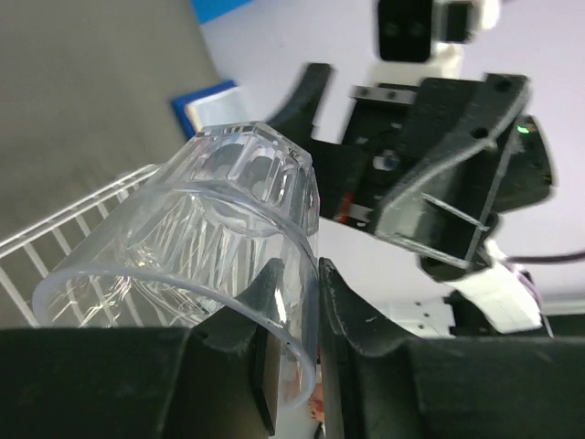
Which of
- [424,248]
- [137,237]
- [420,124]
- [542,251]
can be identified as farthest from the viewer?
[542,251]

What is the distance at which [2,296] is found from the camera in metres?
0.30

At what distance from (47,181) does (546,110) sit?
0.78 m

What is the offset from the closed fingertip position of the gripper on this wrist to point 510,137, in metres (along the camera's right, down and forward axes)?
(0.106, -0.060, 0.028)

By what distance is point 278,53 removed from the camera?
0.70 m

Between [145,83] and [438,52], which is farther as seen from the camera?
[145,83]

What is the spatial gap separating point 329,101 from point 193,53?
0.890 feet

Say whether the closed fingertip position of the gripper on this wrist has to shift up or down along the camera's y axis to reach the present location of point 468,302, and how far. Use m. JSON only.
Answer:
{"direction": "down", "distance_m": 0.098}

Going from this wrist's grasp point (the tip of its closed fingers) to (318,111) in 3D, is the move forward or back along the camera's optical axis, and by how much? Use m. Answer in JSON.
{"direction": "forward", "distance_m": 0.090}

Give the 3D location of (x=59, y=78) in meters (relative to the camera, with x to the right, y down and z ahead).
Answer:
(-0.254, -0.152, 0.378)

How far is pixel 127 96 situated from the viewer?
46.4 cm

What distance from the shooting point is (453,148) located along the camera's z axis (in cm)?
16.1

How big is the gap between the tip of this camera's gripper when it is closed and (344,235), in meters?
0.73

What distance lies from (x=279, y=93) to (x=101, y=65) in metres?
0.38

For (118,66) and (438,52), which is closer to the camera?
(438,52)

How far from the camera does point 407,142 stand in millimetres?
208

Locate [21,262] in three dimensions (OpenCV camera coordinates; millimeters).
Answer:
(-245, 38, 313)

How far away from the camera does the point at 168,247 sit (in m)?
0.09

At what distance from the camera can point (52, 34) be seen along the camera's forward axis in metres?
0.38

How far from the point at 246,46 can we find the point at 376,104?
563 mm

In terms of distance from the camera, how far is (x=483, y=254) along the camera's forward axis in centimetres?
34.3

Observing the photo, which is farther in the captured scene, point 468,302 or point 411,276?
point 411,276

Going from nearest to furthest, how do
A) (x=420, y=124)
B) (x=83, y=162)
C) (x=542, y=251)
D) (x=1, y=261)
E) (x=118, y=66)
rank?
(x=420, y=124)
(x=1, y=261)
(x=83, y=162)
(x=118, y=66)
(x=542, y=251)

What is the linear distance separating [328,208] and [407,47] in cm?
11.5

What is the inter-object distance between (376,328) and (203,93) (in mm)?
624

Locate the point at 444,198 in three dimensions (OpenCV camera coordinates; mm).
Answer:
(71, -11, 171)

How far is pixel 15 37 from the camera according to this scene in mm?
342
